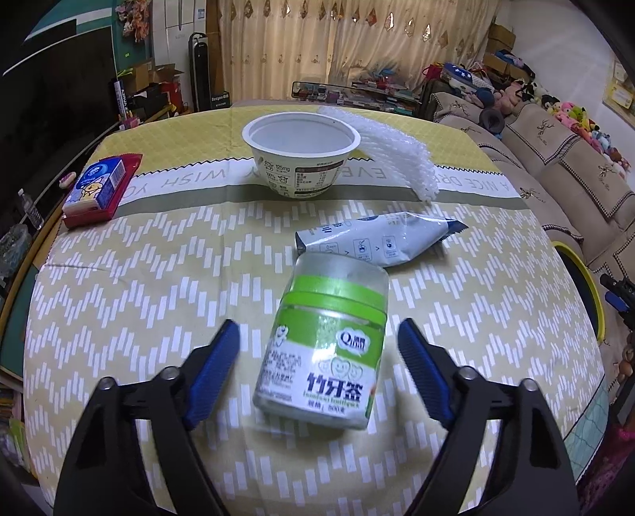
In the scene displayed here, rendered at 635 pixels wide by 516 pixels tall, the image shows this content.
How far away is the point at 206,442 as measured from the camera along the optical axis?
89 mm

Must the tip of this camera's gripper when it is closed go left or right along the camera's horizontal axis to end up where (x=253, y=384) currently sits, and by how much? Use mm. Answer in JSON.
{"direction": "left", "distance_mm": 32}

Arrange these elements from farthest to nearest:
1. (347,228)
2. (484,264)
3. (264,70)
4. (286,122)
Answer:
(264,70) → (286,122) → (484,264) → (347,228)

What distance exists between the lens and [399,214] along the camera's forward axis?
163 mm

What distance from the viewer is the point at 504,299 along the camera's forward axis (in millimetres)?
160

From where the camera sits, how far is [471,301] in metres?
0.16

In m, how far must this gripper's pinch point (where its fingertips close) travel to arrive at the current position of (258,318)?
0.03

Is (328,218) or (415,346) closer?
(415,346)

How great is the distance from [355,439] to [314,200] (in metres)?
0.17

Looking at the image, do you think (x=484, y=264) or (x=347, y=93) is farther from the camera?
(x=347, y=93)

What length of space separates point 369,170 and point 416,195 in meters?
0.05

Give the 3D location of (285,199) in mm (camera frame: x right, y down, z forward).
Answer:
(-25, -52, 197)

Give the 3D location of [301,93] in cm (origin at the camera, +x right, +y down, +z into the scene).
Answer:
(-14.5, -164.0, 196.6)

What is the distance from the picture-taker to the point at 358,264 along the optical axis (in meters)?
0.11

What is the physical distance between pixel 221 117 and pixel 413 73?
2722 mm

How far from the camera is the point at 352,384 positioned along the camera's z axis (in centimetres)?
7.7

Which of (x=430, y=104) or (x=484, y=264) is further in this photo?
(x=430, y=104)

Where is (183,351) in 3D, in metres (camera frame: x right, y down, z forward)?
(-0.074, 0.050, 0.116)

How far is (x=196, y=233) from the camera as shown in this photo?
167 millimetres

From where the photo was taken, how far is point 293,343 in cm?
8.4

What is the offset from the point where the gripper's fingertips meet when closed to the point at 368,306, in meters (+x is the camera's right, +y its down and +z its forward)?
(0.021, -0.017, -0.036)

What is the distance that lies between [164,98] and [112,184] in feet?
6.36

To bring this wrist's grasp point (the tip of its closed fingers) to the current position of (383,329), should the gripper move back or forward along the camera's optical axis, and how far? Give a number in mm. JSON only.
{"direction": "back", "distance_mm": 36}

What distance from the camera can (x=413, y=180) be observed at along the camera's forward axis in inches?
7.20

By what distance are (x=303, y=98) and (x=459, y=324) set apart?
2.44 m

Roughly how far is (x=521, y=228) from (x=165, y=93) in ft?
7.30

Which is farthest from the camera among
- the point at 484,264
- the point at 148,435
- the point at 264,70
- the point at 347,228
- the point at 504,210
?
the point at 264,70
